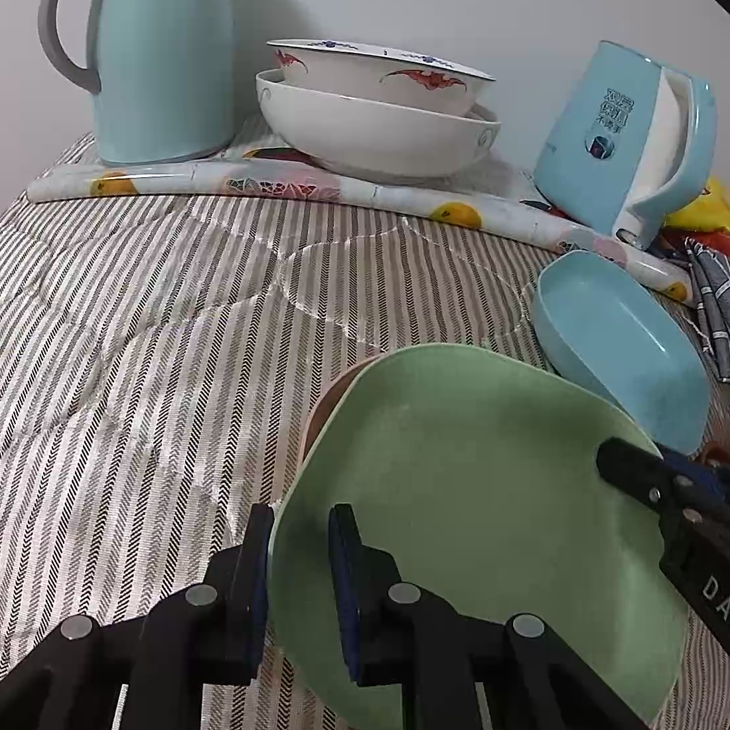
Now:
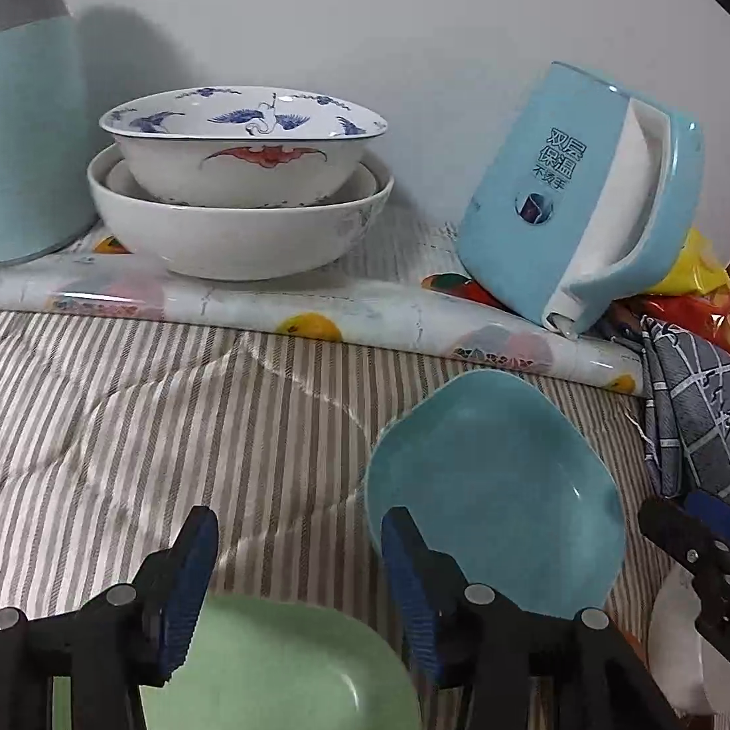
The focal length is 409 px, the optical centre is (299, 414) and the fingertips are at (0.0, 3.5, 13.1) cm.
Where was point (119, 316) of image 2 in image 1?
[291, 197]
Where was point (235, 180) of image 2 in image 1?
[406, 96]
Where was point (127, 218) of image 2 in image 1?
[319, 110]
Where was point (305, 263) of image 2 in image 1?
[452, 165]
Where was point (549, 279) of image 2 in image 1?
[616, 201]
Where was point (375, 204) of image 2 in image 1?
[498, 128]
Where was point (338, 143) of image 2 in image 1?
[475, 80]
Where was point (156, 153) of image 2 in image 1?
[339, 66]
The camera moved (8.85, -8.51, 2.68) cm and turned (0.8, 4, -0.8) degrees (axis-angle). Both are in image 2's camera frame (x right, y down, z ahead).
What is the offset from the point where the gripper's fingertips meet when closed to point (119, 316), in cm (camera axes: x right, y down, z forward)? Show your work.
Match in image 1: (291, 197)
Lens distortion: too large to triangulate
Depth by eye ≈ 22.3 cm
Right of the camera ≈ -10.8 cm
Down from the camera ≈ -5.8 cm
From the fingertips = (right, down, depth) - fingertips = (-10.8, -5.8, 22.3) - (0.0, 3.5, 13.1) = (-10.8, -9.3, 9.2) cm
Between the fingers? no
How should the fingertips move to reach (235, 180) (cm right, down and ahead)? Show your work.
Match in image 1: (406, 96)
Lens distortion: too large to triangulate
Depth by eye ≈ 17.4 cm
Right of the camera ≈ -3.1 cm
Down from the camera ≈ -11.4 cm
From the fingertips = (right, down, depth) - fingertips = (-3.1, -11.4, 17.4) - (0.0, 3.5, 13.1) = (-3.1, -14.9, 4.3) cm
Between the fingers? no
